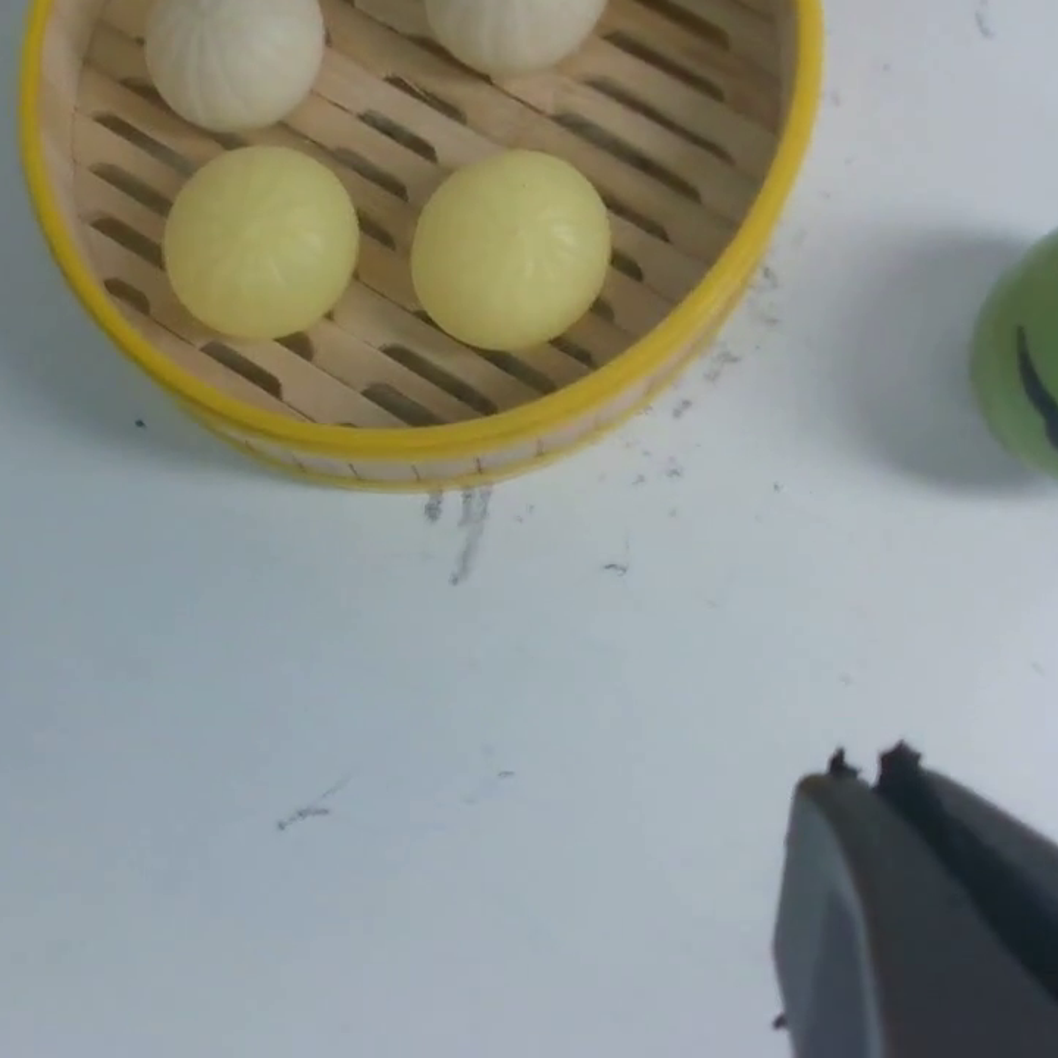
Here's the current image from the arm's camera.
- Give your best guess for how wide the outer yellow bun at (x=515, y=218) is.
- Approximately 5.6 cm.
